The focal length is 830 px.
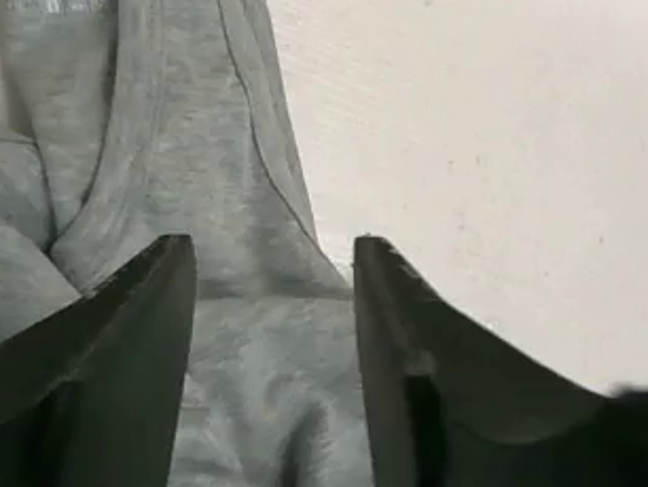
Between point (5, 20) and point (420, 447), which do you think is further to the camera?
point (5, 20)

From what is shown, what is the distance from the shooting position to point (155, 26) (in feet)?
0.879

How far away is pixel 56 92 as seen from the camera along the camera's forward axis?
0.248 metres

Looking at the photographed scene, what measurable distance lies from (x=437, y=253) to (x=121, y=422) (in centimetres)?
23.5

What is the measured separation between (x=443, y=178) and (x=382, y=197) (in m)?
0.032

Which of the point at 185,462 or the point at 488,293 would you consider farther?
the point at 488,293

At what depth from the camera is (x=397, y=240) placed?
31.2 centimetres

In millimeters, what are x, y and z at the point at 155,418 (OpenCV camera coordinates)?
(-24, 24, 117)

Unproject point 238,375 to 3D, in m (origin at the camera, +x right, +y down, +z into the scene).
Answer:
(-0.028, 0.043, 0.274)

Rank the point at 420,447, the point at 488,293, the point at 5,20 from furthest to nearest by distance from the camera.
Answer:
the point at 488,293, the point at 5,20, the point at 420,447

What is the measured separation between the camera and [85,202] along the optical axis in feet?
0.814

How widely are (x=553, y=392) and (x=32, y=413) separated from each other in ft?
0.155

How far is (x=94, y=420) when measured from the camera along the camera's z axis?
8.6cm

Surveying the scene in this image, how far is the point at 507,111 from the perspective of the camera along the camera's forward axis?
34.8 cm

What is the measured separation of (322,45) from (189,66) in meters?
0.055

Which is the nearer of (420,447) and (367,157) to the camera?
(420,447)

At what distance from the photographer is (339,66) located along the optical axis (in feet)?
1.000

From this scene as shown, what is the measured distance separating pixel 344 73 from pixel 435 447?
0.824 feet

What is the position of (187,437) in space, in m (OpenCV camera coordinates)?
(-0.043, 0.060, 0.262)

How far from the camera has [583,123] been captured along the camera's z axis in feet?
1.223

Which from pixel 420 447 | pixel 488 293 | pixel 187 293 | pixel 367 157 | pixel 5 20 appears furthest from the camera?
pixel 488 293

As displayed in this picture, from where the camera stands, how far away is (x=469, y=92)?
33.8cm

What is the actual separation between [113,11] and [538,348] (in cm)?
21.3
